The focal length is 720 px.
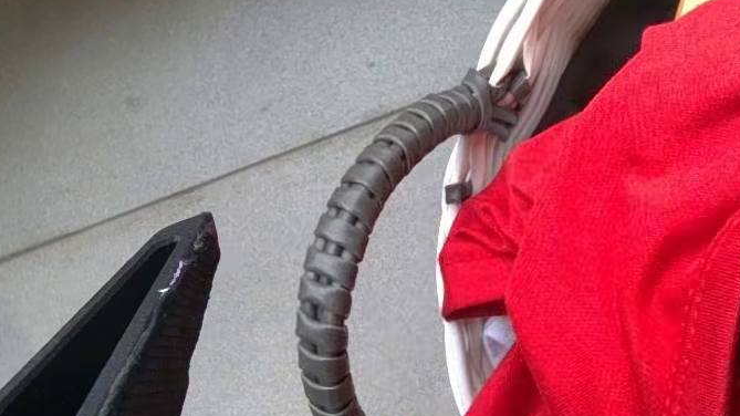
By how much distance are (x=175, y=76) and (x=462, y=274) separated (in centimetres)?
44.2

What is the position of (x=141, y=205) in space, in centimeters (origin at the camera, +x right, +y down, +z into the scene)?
(-18.7, -0.1, 60.7)

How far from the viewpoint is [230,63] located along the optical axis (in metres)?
0.582

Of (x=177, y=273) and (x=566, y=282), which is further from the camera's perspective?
(x=566, y=282)

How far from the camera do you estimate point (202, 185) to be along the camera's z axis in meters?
0.597

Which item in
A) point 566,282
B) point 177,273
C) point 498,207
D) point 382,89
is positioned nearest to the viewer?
point 177,273

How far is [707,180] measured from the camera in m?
0.125

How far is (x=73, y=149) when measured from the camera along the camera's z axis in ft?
2.020

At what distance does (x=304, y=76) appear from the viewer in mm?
575

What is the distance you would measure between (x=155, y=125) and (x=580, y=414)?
1.708 ft

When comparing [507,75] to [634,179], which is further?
[507,75]

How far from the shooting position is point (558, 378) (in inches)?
5.56

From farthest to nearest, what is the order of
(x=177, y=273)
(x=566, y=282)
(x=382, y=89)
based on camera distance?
(x=382, y=89), (x=566, y=282), (x=177, y=273)

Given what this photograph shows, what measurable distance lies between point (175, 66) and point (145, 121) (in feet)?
0.165

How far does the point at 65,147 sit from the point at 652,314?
0.577 m

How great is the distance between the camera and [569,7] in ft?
0.744

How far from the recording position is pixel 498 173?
208 millimetres

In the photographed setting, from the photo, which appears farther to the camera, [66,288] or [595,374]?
[66,288]

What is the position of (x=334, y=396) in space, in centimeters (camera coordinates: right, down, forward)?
(-0.8, 4.5, 17.1)

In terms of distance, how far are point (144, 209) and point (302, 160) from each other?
0.139 meters

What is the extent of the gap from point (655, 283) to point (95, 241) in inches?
22.20

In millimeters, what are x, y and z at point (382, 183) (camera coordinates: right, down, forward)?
(3, -6, 181)

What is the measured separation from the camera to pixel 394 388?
58.0cm
